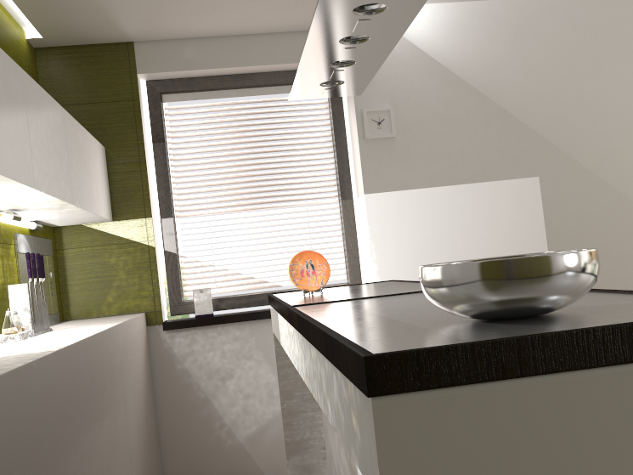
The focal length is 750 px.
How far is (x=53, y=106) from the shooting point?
10.4 feet

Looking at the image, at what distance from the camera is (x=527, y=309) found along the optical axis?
121 centimetres

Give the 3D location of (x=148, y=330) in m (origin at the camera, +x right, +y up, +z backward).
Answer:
(-0.98, -0.54, -4.42)

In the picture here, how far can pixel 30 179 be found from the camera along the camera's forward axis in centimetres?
267

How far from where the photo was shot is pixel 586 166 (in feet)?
15.2

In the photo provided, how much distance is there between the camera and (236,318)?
4.43m

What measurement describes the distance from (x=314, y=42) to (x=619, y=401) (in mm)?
1793

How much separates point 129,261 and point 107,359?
4.76 ft

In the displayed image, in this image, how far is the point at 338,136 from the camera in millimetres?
4753

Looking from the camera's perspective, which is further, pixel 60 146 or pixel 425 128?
pixel 425 128

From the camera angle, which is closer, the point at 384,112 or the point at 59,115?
the point at 59,115

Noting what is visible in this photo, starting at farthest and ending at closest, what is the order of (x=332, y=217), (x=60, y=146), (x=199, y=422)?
(x=332, y=217)
(x=199, y=422)
(x=60, y=146)

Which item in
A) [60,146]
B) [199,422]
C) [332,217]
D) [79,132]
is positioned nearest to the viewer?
[60,146]

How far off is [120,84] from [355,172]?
4.89ft

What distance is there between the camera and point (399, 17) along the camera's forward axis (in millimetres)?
2332

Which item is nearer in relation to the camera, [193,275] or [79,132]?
[79,132]

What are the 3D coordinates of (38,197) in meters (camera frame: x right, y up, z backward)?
(-1.08, 0.15, -2.98)

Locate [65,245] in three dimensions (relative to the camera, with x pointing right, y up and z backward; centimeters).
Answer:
(-144, -5, -439)

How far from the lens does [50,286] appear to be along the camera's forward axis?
4.11 m

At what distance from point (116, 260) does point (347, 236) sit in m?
1.40

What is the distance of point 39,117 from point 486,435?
2.43m

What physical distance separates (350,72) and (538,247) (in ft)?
7.08

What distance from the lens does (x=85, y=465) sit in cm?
244
